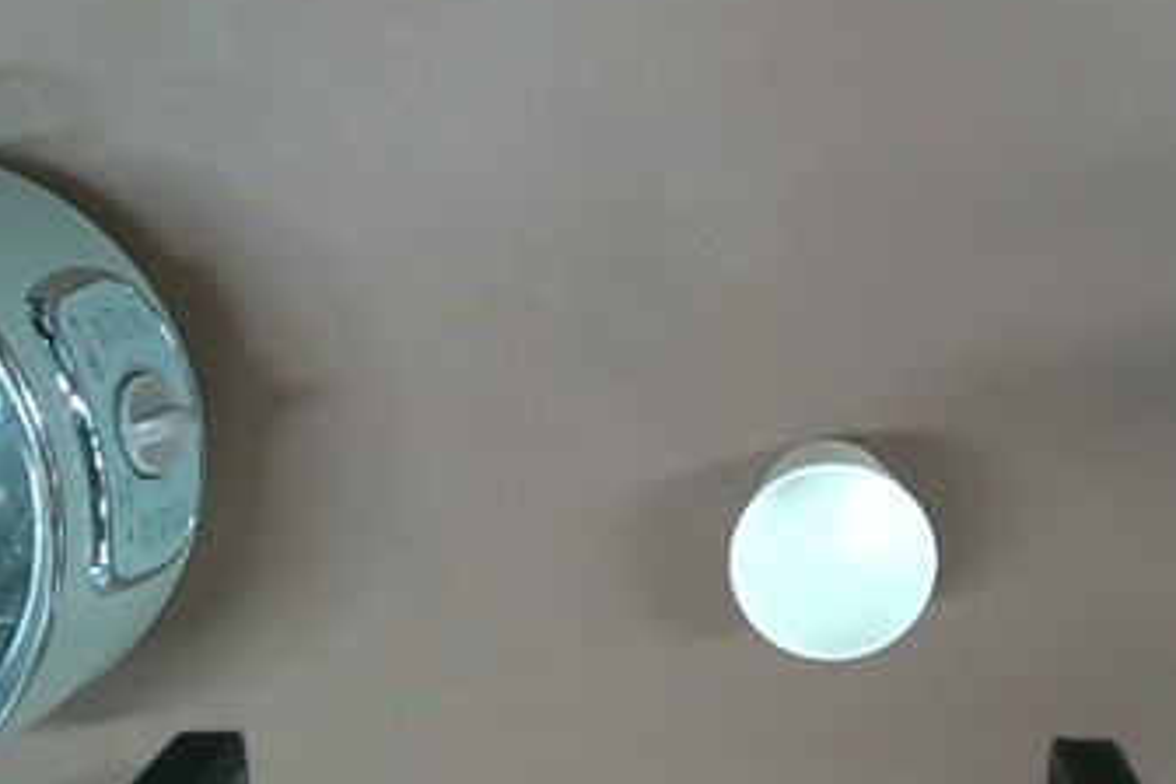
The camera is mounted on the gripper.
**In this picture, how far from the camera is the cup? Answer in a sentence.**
From where the picture was taken, the cup is about 0.505 m away.

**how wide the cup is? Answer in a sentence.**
Width-wise, the cup comes in at 0.076 m.

